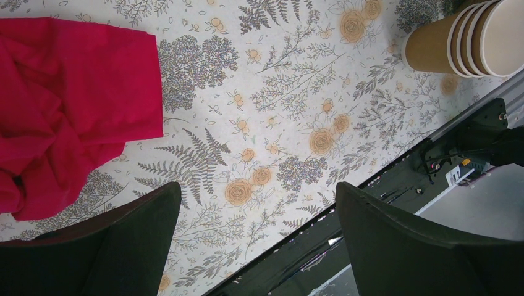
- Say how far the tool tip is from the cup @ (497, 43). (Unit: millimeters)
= 338
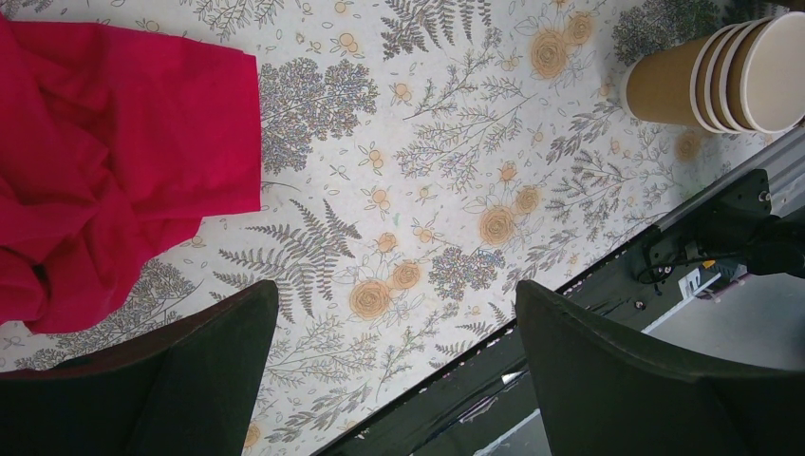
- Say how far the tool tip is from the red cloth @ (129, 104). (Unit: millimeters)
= 250
